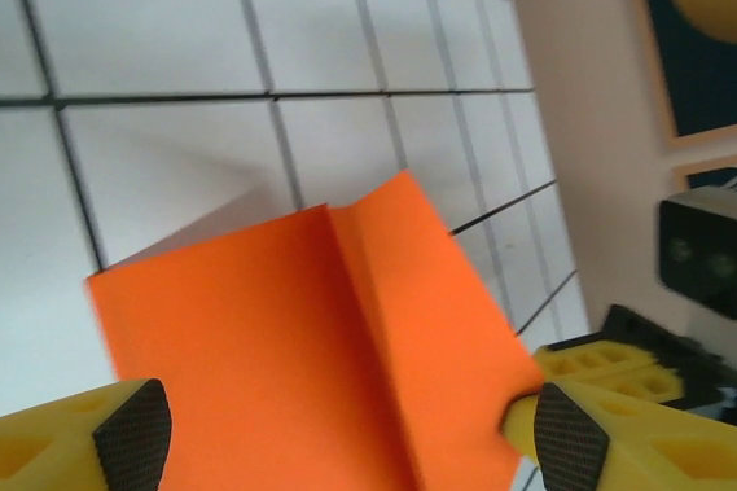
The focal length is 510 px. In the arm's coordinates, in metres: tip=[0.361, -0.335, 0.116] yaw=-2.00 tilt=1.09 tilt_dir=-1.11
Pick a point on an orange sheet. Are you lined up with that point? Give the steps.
Orange sheet: pixel (293, 351)
Going straight down, the gripper lands at: (87, 390)
Error right in the image ~ 0.078 m
Error up in the image ~ 0.014 m
Image right, in the arm's axes = (cos(yaw), sin(yaw)) = (cos(-2.00), sin(-2.00)) = (-0.416, -0.909)
Image up, in the arm's axes = (-sin(yaw), cos(yaw)) = (0.909, -0.416)
Move = error right * image right + error up * image up = 0.078 * (-0.416, -0.909) + 0.014 * (0.909, -0.416) = (-0.020, -0.077) m
Target = tip + move = (0.361, -0.335) + (-0.020, -0.077) = (0.341, -0.412) m
Distance to move = sqrt((-0.020)**2 + (-0.077)**2) = 0.080 m
Lined up (within 0.02 m)? 0.080 >= 0.02, so no
